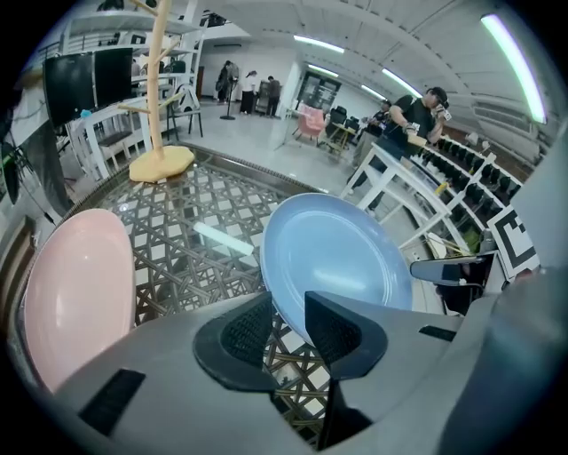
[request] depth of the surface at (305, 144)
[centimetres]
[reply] about 283.9 cm
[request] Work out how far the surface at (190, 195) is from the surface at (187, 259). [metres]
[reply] about 0.129 m
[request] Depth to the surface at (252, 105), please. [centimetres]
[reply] about 338.6 cm
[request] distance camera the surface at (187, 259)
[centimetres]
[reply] about 15.3 cm
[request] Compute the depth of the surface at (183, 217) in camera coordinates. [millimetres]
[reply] about 187 mm
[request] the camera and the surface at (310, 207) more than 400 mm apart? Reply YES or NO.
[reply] NO
